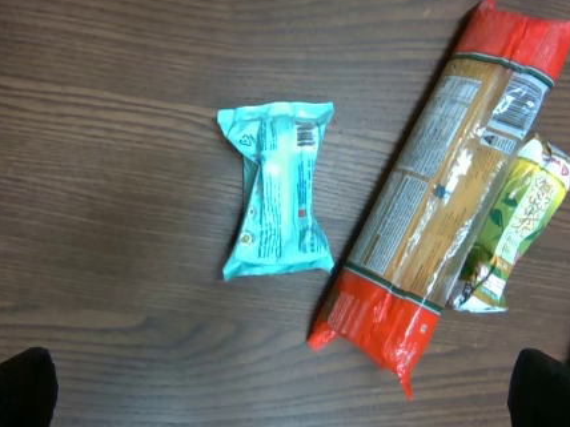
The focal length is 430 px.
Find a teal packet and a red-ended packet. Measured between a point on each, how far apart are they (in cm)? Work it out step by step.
Teal packet: pixel (276, 131), depth ≈ 30.2 cm
Red-ended packet: pixel (397, 277), depth ≈ 29.9 cm
Offset across the image ≈ 13.2 cm
Depth offset = 30.2 - 29.9 = 0.3 cm
Total distance = √(offset across the image² + depth offset²) = √(13.2² + 0.3²) = 13.2 cm
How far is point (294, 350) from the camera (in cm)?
33.9
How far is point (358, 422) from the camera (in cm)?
34.7
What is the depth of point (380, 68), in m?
0.344
